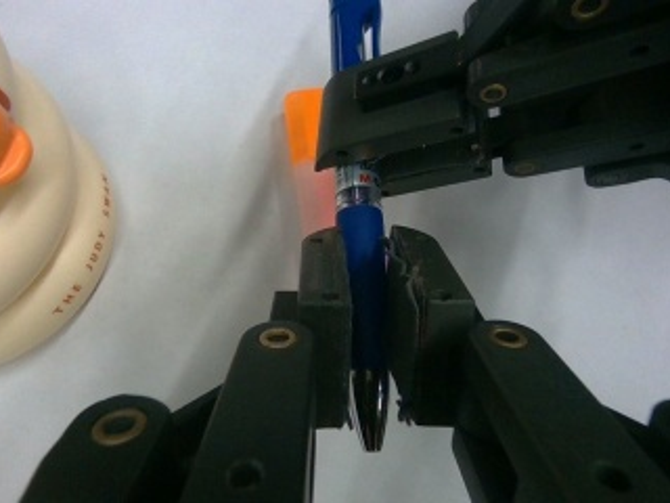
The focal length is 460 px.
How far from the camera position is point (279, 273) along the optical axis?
0.180 metres

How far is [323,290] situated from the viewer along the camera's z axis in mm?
78

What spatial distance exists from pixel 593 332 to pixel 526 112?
0.111m

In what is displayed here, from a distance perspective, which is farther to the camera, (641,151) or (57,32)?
(57,32)

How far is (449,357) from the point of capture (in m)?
0.076

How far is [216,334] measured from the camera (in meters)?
0.170

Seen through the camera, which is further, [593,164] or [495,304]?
[495,304]

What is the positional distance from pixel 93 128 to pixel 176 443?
176 millimetres

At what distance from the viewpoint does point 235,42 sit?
0.215 m

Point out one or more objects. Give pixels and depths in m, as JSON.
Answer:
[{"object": "blue pen", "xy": [361, 273], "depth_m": 0.092}]

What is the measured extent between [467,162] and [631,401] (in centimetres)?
13.4

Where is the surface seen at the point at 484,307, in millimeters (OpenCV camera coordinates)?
(59, 22, 183)

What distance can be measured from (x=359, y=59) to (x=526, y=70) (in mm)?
48

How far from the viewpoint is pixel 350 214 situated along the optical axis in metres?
0.096

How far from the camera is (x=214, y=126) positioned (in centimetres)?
19.9

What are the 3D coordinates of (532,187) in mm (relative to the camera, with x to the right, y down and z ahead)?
(87, -28, 202)

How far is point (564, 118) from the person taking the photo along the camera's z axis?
114 mm

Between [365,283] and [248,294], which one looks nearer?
[365,283]
